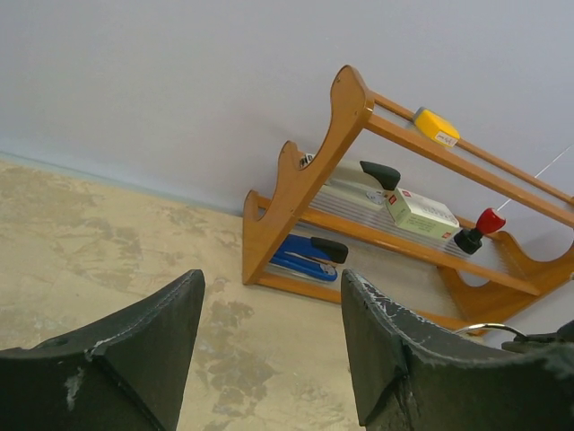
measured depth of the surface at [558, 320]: 24.7 in
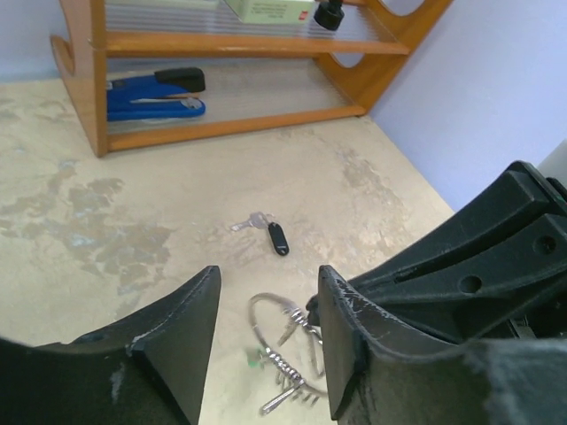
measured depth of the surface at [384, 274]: 6.8 in
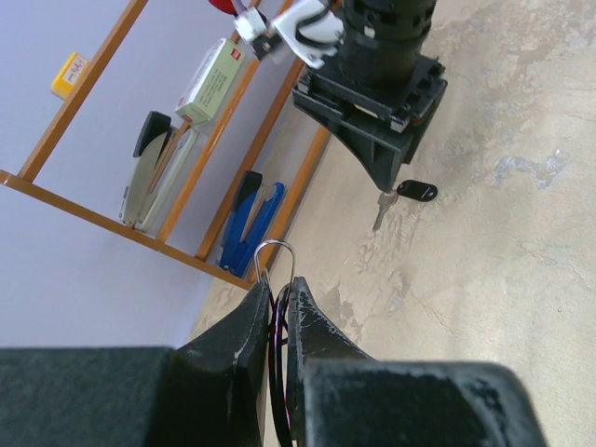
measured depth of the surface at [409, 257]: 14.0 in
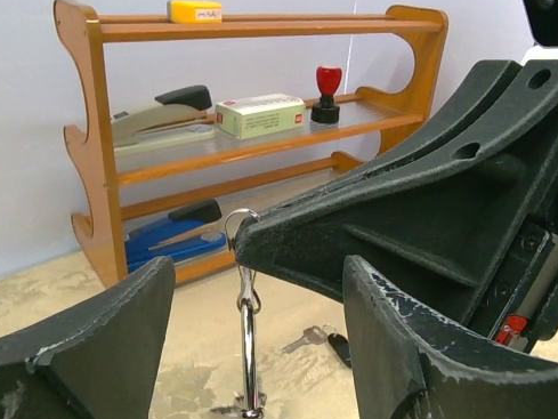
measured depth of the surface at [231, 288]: 21.2 in
